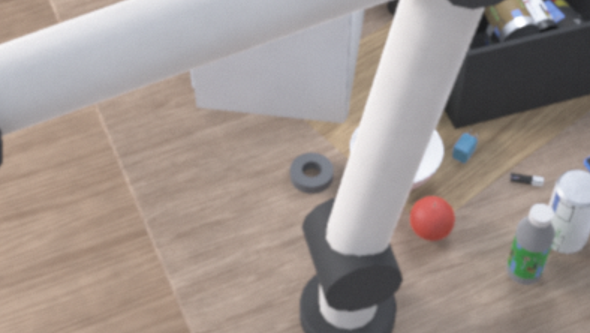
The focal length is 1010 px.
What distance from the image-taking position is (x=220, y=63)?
1.592 meters

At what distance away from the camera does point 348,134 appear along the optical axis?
164.3 centimetres

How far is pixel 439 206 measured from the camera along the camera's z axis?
1.475 metres

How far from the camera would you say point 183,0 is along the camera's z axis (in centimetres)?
88.9

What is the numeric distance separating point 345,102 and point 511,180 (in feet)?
0.945

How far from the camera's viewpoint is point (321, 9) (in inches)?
35.51

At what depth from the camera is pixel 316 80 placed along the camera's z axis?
5.210 feet

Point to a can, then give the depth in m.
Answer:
(574,209), 1.409 m

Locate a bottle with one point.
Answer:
[530, 246]

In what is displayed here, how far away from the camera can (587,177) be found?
142.9 centimetres

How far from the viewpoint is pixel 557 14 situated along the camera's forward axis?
1650 millimetres

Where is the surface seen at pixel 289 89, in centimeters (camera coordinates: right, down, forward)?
(-0.8, -12.4, 161.4)

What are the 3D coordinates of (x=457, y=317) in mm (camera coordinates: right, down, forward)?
(230, 213, 1429)
